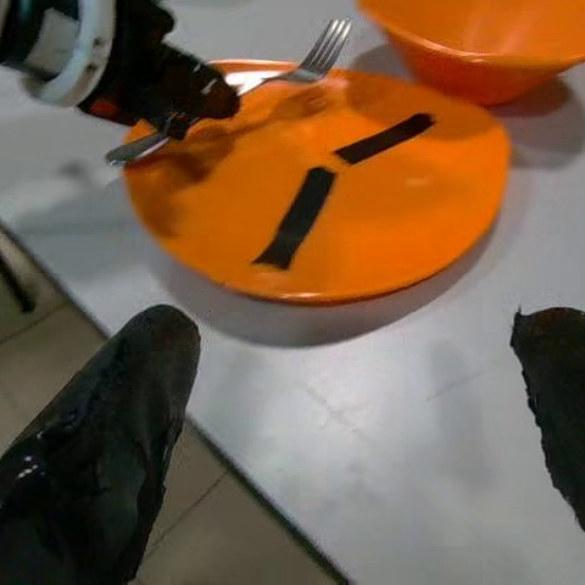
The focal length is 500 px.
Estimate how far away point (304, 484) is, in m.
0.175
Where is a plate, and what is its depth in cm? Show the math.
Pixel: (346, 185)
Edges: (144, 225), (508, 152)
Apparent size = sqrt((508 - 144)**2 + (225 - 152)**2) = 371 px
True size ~ 20.2 cm
Distance = focal length * true size / apparent size = 500 * 20.2 / 371 = 27.2 cm
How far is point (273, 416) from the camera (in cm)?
19.2
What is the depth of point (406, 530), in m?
0.167
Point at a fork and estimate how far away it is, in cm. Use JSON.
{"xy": [315, 67], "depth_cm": 34.4}
